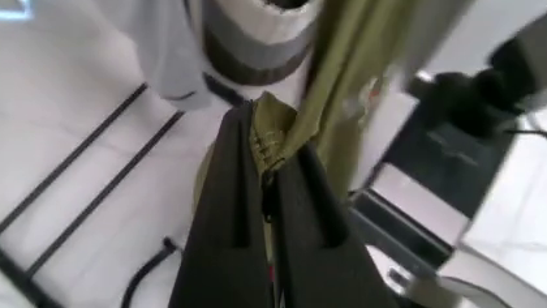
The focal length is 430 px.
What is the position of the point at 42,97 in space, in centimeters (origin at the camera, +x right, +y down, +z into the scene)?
(-67.6, -16.4, 115.8)

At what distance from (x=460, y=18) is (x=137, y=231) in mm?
929

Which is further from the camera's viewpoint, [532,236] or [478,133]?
[532,236]

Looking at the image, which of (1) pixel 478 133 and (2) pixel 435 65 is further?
(2) pixel 435 65

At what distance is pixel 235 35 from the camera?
99.0 centimetres

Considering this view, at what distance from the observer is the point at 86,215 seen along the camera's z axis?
103.7 centimetres

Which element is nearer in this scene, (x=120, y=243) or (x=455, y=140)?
(x=455, y=140)

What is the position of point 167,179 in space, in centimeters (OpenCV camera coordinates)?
(-28.3, 6.7, 110.6)

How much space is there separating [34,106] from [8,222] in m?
0.34

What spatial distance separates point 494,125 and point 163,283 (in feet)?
2.49

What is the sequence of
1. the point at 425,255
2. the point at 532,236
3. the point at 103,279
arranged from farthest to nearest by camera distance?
the point at 532,236 → the point at 103,279 → the point at 425,255

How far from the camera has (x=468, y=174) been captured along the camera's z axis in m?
0.66

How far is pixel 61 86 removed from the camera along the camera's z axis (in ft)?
3.87

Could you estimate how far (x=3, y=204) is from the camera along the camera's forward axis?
3.363 ft

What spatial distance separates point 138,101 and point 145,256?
0.45m

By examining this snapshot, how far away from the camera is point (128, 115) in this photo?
1171mm

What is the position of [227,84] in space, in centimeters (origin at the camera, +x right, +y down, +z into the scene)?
(-13.9, -20.6, 123.7)

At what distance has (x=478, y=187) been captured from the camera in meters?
0.65

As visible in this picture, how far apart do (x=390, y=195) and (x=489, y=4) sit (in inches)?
22.99

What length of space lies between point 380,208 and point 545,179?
0.85 metres

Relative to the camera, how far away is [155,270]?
1011 millimetres

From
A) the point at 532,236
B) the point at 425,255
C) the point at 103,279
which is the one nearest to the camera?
the point at 425,255

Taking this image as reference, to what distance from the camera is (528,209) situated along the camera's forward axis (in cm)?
120.0
